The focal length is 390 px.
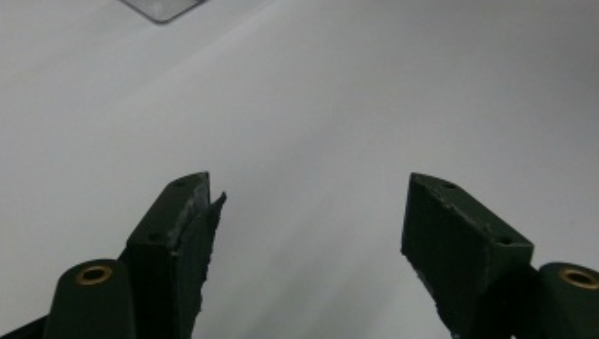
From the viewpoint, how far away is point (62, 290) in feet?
0.20

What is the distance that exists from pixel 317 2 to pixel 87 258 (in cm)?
23.8

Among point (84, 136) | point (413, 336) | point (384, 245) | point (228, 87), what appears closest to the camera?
point (413, 336)

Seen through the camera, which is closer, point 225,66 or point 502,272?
point 502,272

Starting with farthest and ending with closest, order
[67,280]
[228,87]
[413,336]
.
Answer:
[228,87]
[413,336]
[67,280]

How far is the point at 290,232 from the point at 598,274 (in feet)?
0.45

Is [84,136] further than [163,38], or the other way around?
[163,38]

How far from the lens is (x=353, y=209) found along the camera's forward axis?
20.4cm

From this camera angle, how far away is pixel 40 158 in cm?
20.4

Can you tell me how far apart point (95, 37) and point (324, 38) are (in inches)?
6.23

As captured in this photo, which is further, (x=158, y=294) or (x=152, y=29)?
(x=152, y=29)

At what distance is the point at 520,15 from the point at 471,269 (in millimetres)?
304

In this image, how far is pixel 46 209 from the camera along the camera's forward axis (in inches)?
7.40

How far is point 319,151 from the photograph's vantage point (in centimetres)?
22.3

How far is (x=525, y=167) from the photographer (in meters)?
0.23

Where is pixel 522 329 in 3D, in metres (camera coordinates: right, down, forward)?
(0.040, 0.028, 0.072)

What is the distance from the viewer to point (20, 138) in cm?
21.0

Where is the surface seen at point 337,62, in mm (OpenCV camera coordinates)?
(25, -71, 266)

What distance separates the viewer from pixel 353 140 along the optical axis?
23.0 cm

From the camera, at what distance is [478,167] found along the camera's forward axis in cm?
22.6

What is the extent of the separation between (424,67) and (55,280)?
0.25 metres

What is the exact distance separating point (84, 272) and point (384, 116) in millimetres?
203

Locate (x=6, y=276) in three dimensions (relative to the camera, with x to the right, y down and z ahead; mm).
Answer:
(-133, 48, 167)
